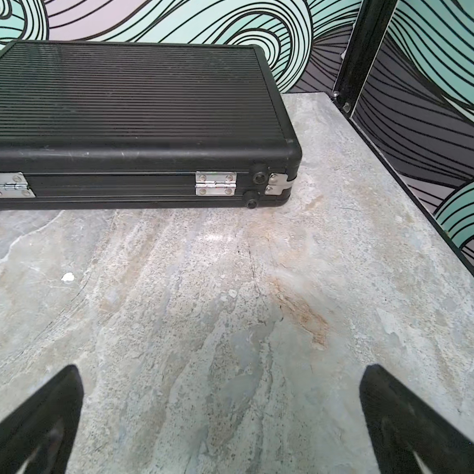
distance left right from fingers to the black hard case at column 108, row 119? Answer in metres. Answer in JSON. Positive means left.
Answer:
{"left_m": 0.089}
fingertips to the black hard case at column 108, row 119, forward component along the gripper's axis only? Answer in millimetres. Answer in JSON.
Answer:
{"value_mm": 175}
